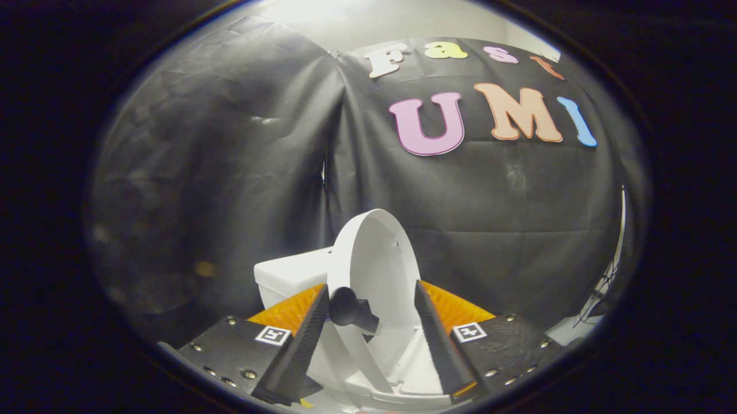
Question: What's farther from the viewpoint: the spot at pixel (250, 118) or the spot at pixel (507, 246)?
Answer: spot at pixel (507, 246)

Question: Estimate the camera's range to the spot at pixel (516, 227). In mm, please. Just the number.
Answer: 567

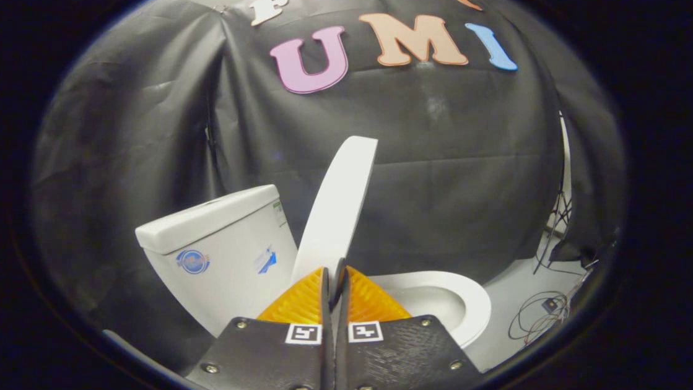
Question: What's farther from the viewpoint: the tank located at (218, 252) or the spot at pixel (487, 128)?
Answer: spot at pixel (487, 128)

Question: Estimate the camera's range to the spot at pixel (450, 268). In mm, please. Just the number.
Answer: 738

